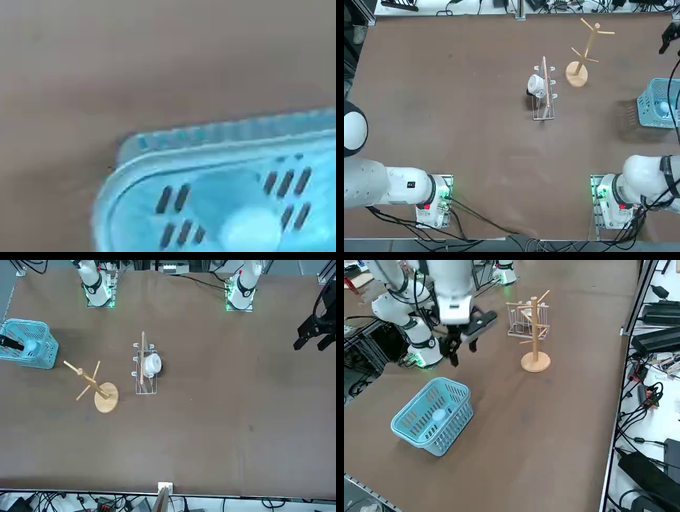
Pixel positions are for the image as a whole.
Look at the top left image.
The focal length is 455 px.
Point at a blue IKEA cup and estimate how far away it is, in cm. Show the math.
Pixel: (247, 225)
Endpoints: (207, 233), (267, 198)
Apparent span = √((267 - 207)² + (233 - 198)²) = 69 px
Real span ≈ 6.3 cm
Distance = focal length × real span / apparent span = 455 × 6.3 / 69 = 41.5 cm
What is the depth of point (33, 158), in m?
0.450
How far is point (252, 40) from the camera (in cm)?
42.5
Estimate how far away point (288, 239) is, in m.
0.493
